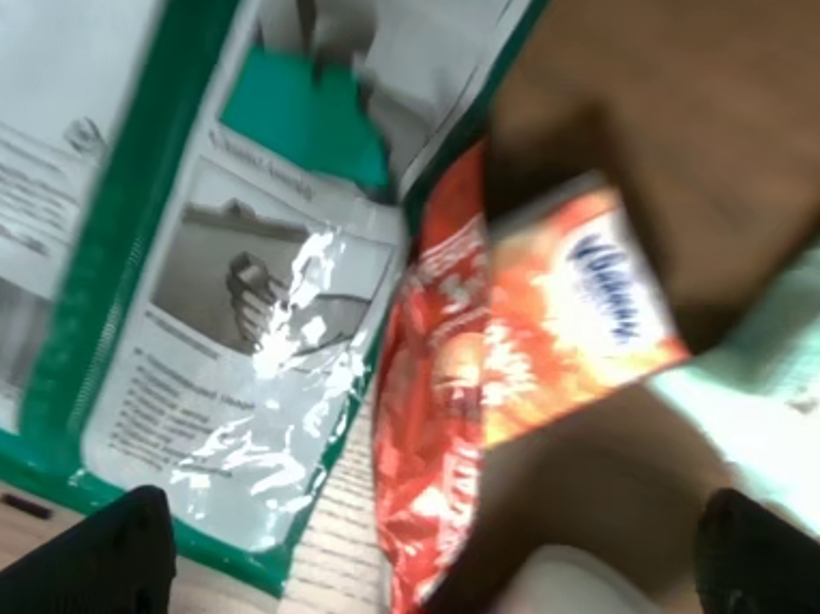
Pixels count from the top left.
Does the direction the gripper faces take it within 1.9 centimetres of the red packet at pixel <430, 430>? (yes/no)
no
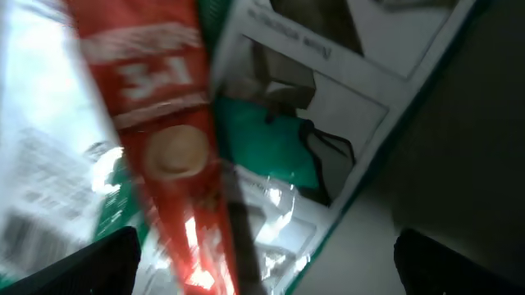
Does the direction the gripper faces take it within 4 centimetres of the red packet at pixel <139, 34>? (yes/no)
no
